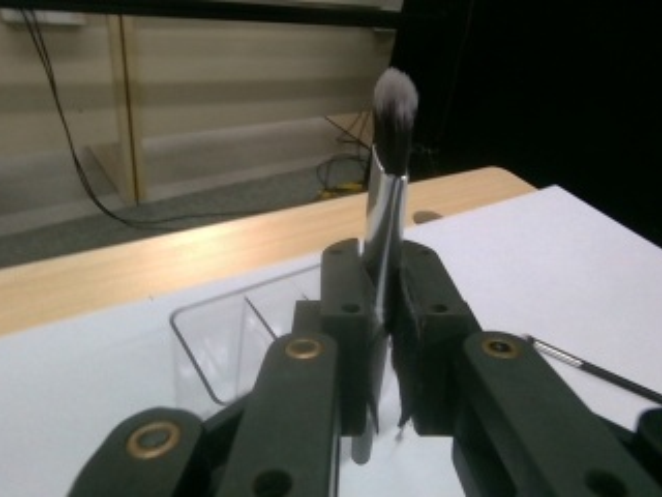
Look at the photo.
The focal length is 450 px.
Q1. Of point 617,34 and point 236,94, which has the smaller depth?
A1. point 617,34

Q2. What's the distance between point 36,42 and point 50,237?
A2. 22.6 inches

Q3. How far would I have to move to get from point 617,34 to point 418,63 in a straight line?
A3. 21.0 inches

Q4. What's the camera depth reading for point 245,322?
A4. 9.6 inches

